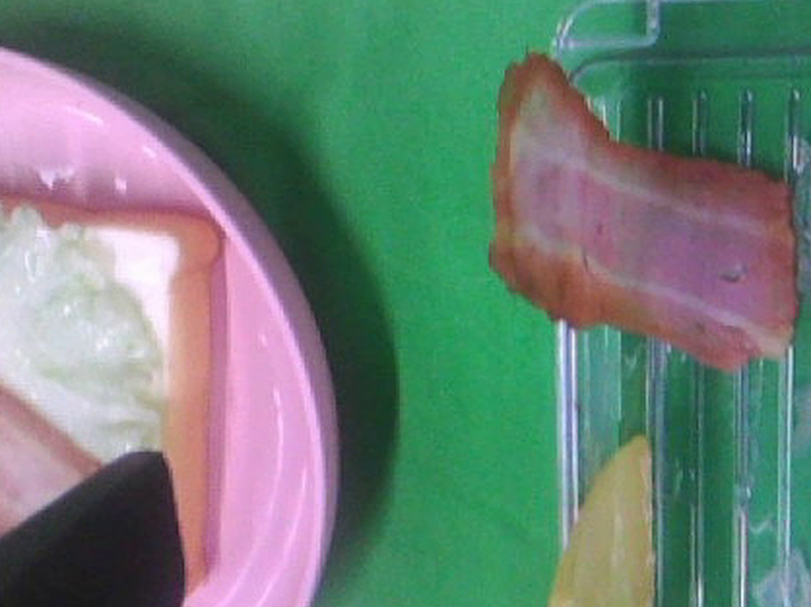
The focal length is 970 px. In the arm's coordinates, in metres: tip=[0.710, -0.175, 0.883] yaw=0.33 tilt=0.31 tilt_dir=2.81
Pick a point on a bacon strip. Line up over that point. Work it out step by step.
Bacon strip: at (616, 233)
Spot straight below the gripper: (644, 294)
Gap right in the image ≈ -0.006 m
Gap up in the image ≈ 0.016 m
Image right, in the arm's axes = (cos(yaw), sin(yaw)) = (cos(0.33), sin(0.33)) = (0.946, 0.324)
Image up, in the arm's axes = (-sin(yaw), cos(yaw)) = (-0.324, 0.946)
Move = gap right × image right + gap up × image up = -0.006 × (0.946, 0.324) + 0.016 × (-0.324, 0.946) = (-0.011, 0.013) m
Goal = tip + move = (0.710, -0.175) + (-0.011, 0.013) = (0.699, -0.162) m
Distance to move = √((-0.011)² + 0.013²) = 0.017 m
Lined up before moving (within 0.02 m)? 0.017 < 0.02, so yes
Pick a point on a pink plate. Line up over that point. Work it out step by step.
Pink plate: at (2, 123)
Spot straight below the gripper: (644, 294)
Gap right in the image ≈ -0.178 m
Gap up in the image ≈ 0.038 m
Image right, in the arm's axes = (cos(yaw), sin(yaw)) = (cos(0.33), sin(0.33)) = (0.946, 0.324)
Image up, in the arm's axes = (-sin(yaw), cos(yaw)) = (-0.324, 0.946)
Move = gap right × image right + gap up × image up = -0.178 × (0.946, 0.324) + 0.038 × (-0.324, 0.946) = (-0.181, -0.022) m
Goal = tip + move = (0.710, -0.175) + (-0.181, -0.022) = (0.529, -0.197) m
Distance to move = √((-0.181)² + (-0.022)²) = 0.182 m
Lined up before moving (within 0.02 m)? 0.182 ≥ 0.02, so no
